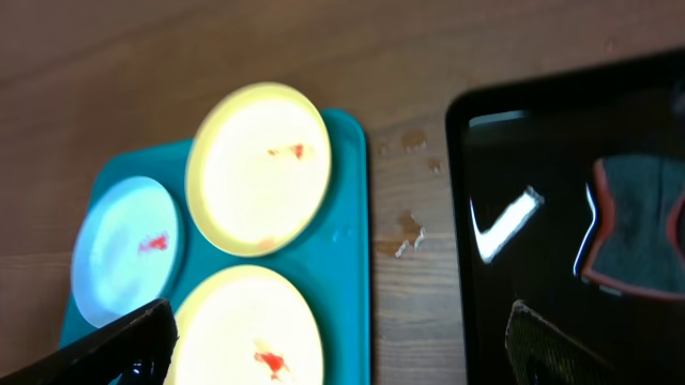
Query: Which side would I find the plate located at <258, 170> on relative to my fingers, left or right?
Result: left
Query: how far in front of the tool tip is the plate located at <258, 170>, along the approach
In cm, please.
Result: approximately 28.6 cm
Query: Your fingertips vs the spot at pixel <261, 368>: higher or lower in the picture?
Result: higher
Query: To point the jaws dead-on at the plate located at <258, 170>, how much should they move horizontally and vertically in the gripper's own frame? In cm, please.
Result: left: 9.1 cm, then down: 6.7 cm
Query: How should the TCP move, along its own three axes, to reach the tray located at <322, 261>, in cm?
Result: left: 1.7 cm, then down: 13.0 cm, then forward: 20.6 cm
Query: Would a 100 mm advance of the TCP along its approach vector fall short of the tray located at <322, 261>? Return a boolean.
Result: true
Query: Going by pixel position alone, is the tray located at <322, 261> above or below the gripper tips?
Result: above
